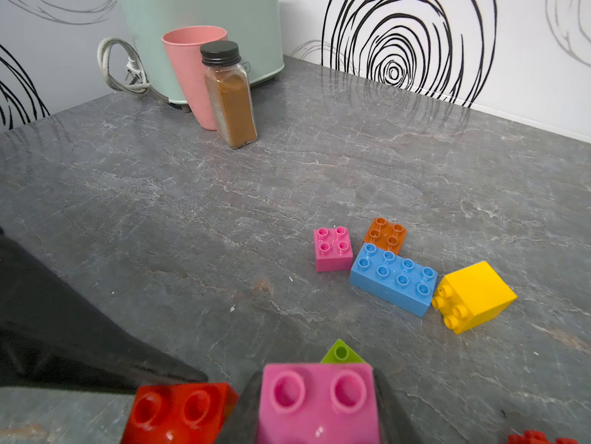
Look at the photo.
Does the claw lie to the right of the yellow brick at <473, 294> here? no
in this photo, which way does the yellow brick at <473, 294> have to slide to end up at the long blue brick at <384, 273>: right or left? left
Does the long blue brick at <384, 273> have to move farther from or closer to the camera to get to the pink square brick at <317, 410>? closer
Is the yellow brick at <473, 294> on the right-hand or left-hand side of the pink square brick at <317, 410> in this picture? right
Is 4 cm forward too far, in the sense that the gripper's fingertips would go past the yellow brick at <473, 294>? no
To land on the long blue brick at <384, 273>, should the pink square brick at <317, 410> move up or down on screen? up
